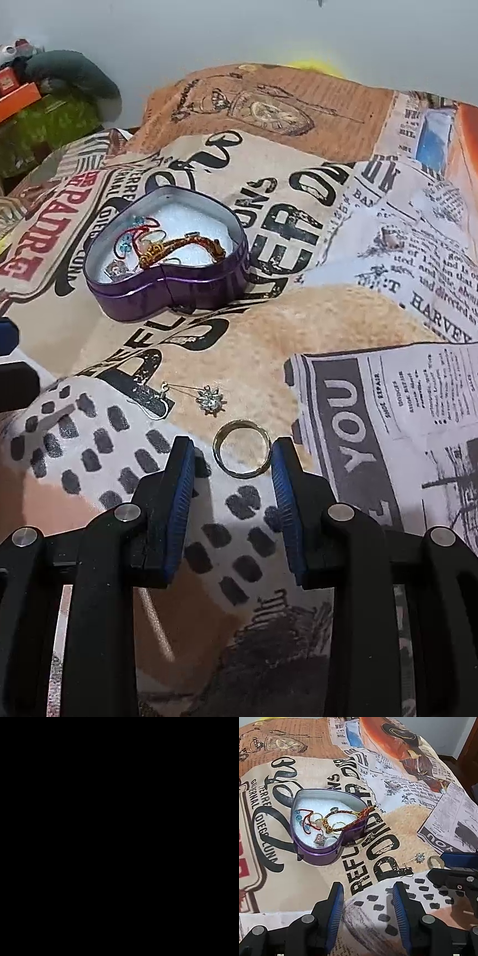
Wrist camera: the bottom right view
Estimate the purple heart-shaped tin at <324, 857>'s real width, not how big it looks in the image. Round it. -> 0.09 meters.
